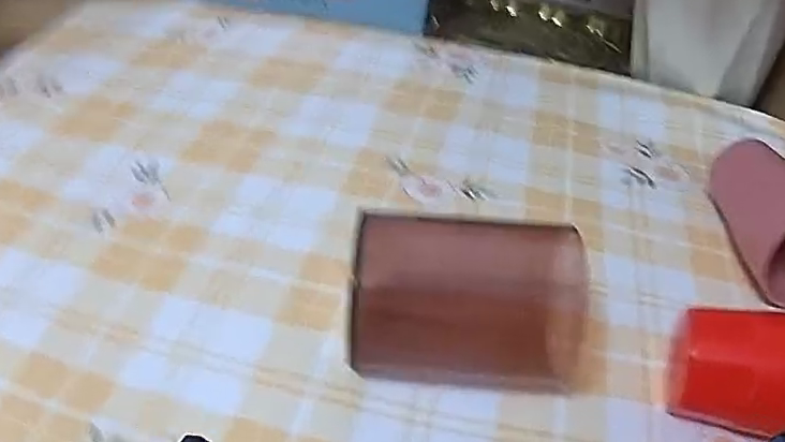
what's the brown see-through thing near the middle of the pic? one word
Cup
How wide is the translucent brown cup seen at (470,301), for grasping purposes in cm?
9.2 cm
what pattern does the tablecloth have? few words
Yellow and white checks with flowers
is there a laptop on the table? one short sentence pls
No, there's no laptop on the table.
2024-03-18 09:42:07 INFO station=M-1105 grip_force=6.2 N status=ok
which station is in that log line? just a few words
Station M-1105
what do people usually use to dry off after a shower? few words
A bath towel
